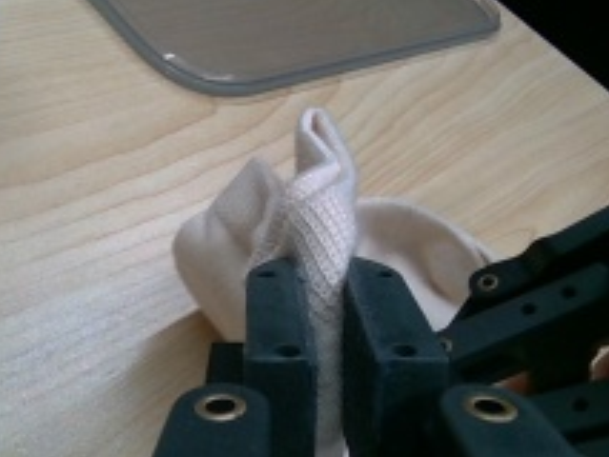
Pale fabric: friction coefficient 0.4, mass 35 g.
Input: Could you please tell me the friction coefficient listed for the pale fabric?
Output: The friction coefficient listed for the pale fabric is 0.4.
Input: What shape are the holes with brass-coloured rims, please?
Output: Round
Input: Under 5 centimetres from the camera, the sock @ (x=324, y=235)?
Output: no
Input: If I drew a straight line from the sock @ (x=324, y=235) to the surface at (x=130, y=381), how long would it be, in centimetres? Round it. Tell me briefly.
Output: I get 9 centimetres.
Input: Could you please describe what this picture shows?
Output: A dark gripper is pinching a pale, knitted piece of fabric that looks like a sock above a light wooden surface, with a grey-rimmed flat object behind it.
